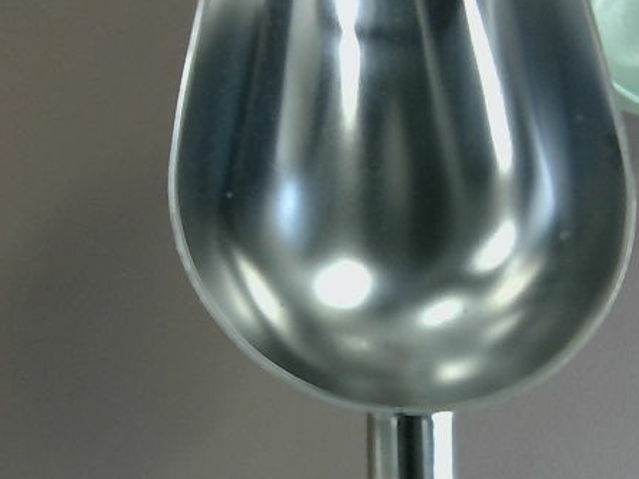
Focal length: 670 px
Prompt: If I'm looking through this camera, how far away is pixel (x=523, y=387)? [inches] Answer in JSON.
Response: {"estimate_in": 5.0}

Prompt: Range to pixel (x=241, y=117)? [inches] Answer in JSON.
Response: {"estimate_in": 5.5}

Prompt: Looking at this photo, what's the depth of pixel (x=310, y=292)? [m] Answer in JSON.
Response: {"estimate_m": 0.128}

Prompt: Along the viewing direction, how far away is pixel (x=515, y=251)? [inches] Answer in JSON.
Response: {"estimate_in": 5.1}

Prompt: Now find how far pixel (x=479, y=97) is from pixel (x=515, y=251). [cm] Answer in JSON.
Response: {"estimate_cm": 3.2}

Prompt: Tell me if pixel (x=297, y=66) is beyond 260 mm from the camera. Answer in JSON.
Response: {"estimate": false}

